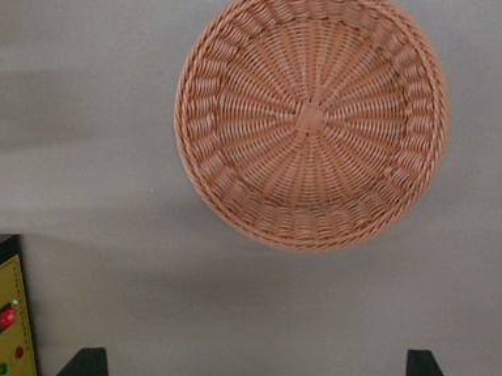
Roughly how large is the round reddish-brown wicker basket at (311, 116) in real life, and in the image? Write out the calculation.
True span ≈ 29.2 cm
Edge pixels: (214, 210), (409, 15)
Span in pixels = sqrt((409 - 214)^2 + (210 - 15)^2) = 276 px
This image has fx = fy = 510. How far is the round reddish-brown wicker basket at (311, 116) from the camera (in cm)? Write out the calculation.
Depth = focal length * true span / span in pixels = 510 * 29.2 / 276 = 54.0 cm
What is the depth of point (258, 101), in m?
0.580
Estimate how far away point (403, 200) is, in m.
0.566
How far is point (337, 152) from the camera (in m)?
0.592
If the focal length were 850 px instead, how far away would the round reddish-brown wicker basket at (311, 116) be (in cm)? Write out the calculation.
Depth = focal length * true span / span in pixels = 850 * 29.2 / 276 = 89.9 cm
